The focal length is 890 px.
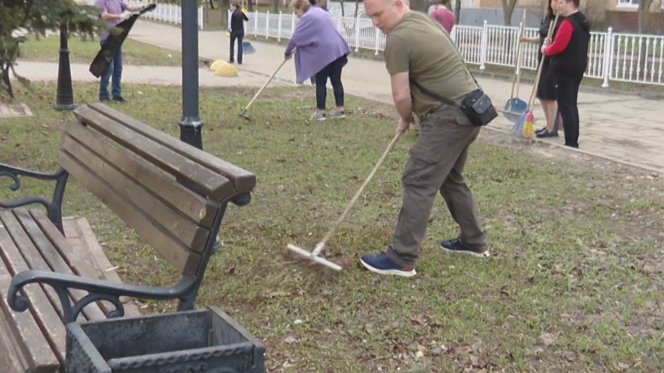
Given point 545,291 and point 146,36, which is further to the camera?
point 146,36

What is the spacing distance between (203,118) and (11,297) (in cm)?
884

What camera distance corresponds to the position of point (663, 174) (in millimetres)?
8457

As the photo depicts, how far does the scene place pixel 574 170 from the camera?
8609 millimetres

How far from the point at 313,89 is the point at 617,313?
11.3 meters

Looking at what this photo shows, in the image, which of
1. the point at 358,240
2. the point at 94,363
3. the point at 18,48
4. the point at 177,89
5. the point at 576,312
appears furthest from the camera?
the point at 177,89

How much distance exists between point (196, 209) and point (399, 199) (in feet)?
13.3

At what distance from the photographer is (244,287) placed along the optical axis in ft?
16.4

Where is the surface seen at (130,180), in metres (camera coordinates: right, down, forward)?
(-0.91, -0.03, 4.02)

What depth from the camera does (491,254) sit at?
5676 mm

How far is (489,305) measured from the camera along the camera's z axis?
4.78 metres

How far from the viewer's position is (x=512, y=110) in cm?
1098

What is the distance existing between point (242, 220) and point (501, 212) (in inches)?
77.7

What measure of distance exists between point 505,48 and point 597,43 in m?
2.94

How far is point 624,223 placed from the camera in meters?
6.62

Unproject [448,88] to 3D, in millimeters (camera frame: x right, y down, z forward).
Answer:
(673, -569, 5096)

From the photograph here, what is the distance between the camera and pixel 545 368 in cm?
405

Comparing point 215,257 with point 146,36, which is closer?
point 215,257

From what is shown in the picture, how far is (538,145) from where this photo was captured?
10.1 metres

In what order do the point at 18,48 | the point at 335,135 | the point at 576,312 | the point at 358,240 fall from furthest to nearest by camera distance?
the point at 335,135, the point at 18,48, the point at 358,240, the point at 576,312

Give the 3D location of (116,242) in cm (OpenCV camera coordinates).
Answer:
(-141, 37, 585)

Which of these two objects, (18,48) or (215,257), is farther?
(18,48)

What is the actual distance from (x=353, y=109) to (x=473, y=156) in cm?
411
